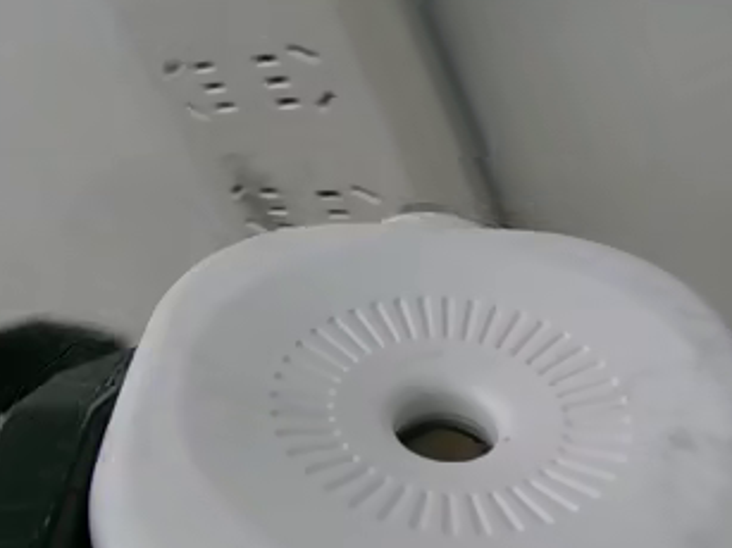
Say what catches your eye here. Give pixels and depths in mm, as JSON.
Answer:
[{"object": "mosquito repellent heater", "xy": [449, 522], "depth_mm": 67}]

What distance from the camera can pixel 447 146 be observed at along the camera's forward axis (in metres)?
0.241

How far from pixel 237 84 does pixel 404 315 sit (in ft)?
0.564

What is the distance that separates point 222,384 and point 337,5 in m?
0.161

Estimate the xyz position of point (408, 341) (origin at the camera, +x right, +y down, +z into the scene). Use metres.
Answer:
(0.004, 0.006, 0.086)

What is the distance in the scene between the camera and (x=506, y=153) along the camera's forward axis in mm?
262

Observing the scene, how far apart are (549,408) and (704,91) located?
0.533 feet

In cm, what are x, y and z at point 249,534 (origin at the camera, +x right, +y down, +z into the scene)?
(-0.8, 1.8, 6.3)

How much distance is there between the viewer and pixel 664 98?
22.6 cm

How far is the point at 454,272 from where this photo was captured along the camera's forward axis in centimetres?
9.3

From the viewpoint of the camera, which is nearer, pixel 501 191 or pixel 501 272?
pixel 501 272

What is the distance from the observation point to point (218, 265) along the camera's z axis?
0.091m

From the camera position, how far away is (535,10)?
232 mm

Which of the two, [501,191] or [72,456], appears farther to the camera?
[501,191]

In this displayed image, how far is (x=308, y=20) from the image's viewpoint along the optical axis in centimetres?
22.4

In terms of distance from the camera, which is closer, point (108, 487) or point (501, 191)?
point (108, 487)

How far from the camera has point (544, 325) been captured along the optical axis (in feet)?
0.285
